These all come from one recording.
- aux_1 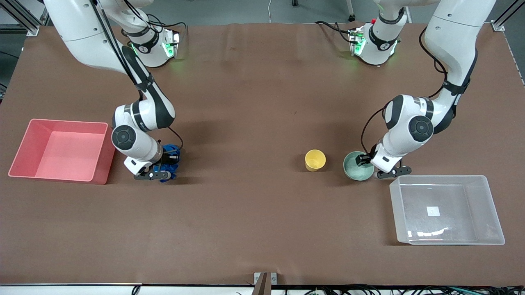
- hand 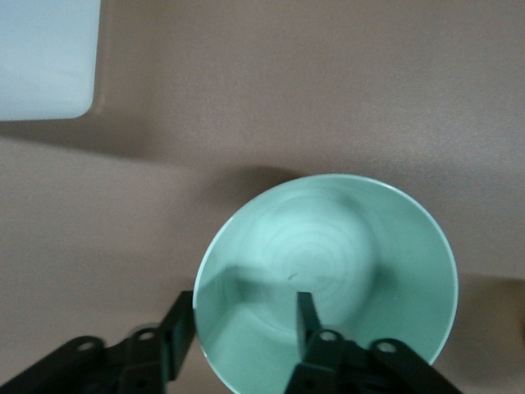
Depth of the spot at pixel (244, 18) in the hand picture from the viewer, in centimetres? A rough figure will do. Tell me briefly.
Roughly 16 cm from the viewpoint.
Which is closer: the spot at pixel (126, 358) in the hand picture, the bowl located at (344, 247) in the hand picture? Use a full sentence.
The spot at pixel (126, 358) in the hand picture is nearer the lens.
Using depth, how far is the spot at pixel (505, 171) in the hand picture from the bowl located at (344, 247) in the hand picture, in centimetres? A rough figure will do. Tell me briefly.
It comes to 10 cm.
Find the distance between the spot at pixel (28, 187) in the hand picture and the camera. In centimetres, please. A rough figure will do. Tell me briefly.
That's 17 cm.
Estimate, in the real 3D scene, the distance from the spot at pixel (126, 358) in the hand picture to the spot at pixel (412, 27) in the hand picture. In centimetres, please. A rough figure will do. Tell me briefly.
Looks like 20 cm.
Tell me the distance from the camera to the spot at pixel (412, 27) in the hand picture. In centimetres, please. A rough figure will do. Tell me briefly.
It's about 16 cm away.
